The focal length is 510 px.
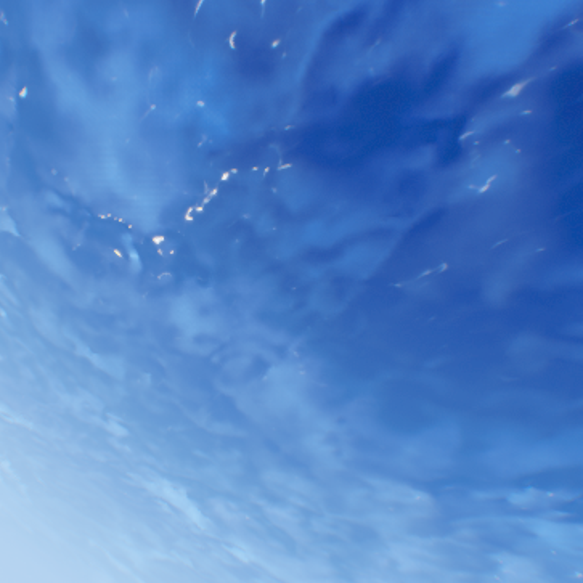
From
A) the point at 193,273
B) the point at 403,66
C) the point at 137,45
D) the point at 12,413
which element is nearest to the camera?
the point at 403,66

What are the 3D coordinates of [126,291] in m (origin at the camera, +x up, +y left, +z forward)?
(0.00, 4.34, 12.82)

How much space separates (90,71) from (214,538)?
2078cm

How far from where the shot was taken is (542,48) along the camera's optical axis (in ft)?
20.9

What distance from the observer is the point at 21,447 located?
1056 inches

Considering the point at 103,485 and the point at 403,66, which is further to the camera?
the point at 103,485

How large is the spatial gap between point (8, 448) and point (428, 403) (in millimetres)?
26710

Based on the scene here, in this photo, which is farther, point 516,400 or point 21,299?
point 21,299

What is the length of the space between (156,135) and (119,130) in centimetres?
85

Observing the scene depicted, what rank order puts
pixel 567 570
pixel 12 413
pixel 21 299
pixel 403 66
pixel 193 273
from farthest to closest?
pixel 12 413
pixel 21 299
pixel 567 570
pixel 193 273
pixel 403 66

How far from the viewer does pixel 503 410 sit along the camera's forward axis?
10.6 m

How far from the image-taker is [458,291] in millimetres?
9104

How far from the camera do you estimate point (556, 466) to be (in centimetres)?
1112

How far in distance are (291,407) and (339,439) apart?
1454 mm

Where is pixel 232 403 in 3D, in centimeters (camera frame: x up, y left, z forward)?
(-317, 177, 1449)

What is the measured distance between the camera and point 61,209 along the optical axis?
1157cm

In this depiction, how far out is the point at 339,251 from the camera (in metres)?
9.42

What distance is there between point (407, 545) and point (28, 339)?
13.9 m

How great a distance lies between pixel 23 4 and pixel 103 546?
3574cm

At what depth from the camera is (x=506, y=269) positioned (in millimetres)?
8500

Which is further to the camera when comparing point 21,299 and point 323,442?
point 21,299

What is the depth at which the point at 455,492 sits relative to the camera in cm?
1309

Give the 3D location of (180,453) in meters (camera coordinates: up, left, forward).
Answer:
(-5.85, 4.11, 18.28)
